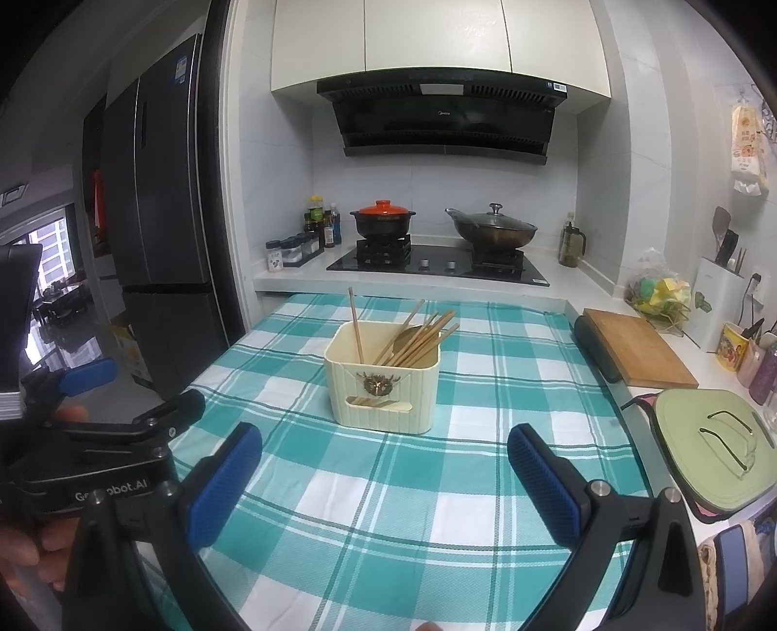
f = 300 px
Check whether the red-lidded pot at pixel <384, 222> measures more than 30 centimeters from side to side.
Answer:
No
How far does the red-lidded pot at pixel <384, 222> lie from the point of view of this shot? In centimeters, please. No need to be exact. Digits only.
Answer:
102
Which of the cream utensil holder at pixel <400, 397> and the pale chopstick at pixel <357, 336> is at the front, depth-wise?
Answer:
cream utensil holder
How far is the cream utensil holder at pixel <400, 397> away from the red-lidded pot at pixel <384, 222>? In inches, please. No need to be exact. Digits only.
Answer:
31
